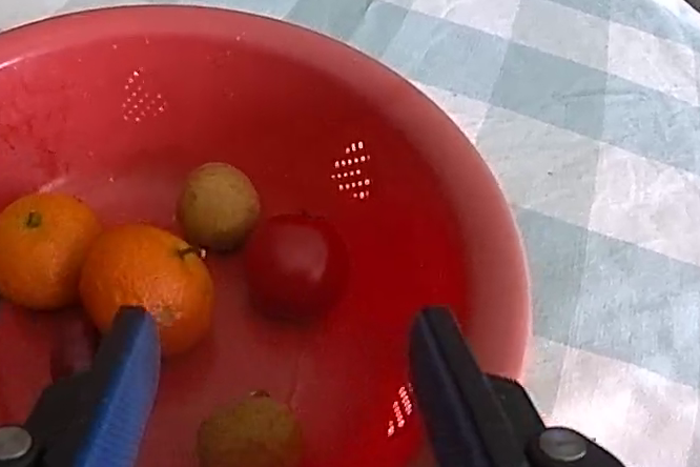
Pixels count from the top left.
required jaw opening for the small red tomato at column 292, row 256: 3.0 centimetres.
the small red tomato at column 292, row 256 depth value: 18.7 centimetres.
